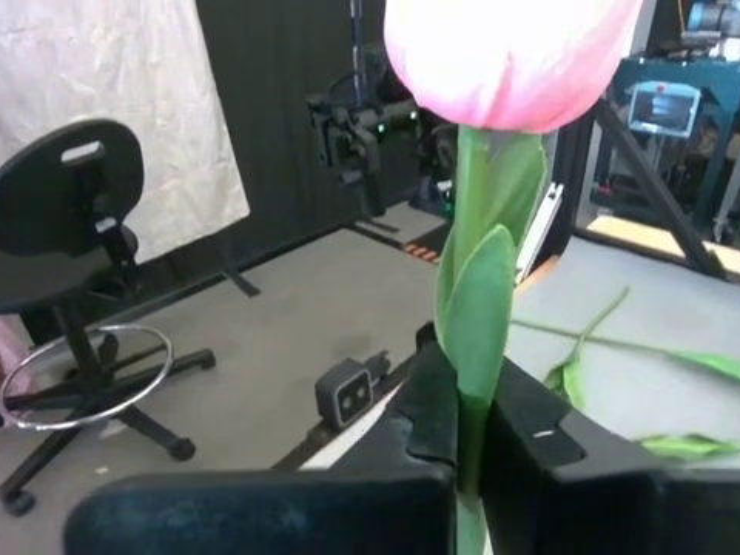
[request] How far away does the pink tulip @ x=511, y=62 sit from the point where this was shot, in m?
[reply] 0.072 m
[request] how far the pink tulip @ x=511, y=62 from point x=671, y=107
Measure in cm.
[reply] 266.0 cm
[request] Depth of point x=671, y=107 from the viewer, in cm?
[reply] 220.3 cm
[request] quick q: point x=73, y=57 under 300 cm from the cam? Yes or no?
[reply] Yes
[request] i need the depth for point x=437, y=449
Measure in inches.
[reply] 2.4 in
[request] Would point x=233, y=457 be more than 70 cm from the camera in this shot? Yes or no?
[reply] Yes
